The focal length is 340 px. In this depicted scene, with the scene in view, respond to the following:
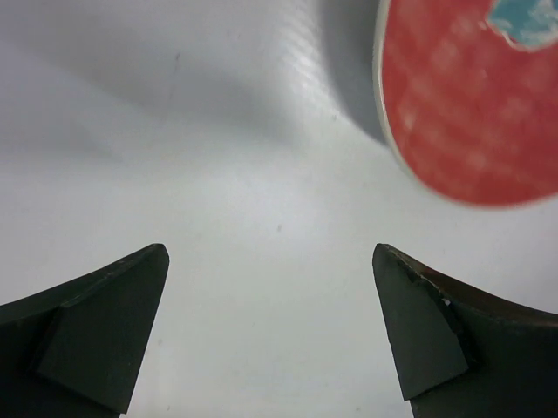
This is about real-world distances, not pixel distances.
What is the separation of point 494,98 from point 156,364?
33.0 cm

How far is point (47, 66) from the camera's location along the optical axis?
0.16m

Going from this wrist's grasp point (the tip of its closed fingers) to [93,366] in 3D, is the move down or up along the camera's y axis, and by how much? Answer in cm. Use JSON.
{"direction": "down", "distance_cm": 2.6}

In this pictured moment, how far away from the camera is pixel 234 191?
8.43 inches

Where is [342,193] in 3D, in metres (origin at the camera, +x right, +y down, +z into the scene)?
(0.041, -0.013, 0.229)

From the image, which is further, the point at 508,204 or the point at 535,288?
the point at 535,288

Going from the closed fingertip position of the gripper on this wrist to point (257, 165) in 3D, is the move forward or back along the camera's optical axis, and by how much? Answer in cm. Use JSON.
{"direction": "forward", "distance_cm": 5.7}

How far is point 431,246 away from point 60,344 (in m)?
0.26

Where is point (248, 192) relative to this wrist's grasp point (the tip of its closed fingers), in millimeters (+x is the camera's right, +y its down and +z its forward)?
(-15, -30, 67)

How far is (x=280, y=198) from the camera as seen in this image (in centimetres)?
22.3

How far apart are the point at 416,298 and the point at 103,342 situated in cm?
9.2

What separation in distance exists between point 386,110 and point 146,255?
0.389 feet

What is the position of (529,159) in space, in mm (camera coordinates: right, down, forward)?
(146, -32, 198)

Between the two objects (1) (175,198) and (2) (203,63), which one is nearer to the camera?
(2) (203,63)

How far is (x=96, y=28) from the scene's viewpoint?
0.15 metres

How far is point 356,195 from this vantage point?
0.762 feet

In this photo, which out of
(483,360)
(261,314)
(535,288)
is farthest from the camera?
(535,288)

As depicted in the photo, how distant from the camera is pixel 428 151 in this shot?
0.17m

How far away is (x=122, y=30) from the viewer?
0.504ft

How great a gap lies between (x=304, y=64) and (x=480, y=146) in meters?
0.11

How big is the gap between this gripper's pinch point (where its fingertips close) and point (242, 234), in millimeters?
89

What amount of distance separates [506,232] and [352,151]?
0.554ft

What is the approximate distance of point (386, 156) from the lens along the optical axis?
0.22 meters

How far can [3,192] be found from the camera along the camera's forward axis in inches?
7.47

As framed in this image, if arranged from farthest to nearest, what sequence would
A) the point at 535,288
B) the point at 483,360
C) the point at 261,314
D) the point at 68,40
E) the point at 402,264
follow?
the point at 535,288, the point at 261,314, the point at 68,40, the point at 402,264, the point at 483,360

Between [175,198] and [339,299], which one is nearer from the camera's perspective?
[175,198]

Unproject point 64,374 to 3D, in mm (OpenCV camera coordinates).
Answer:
(-52, 38, 80)
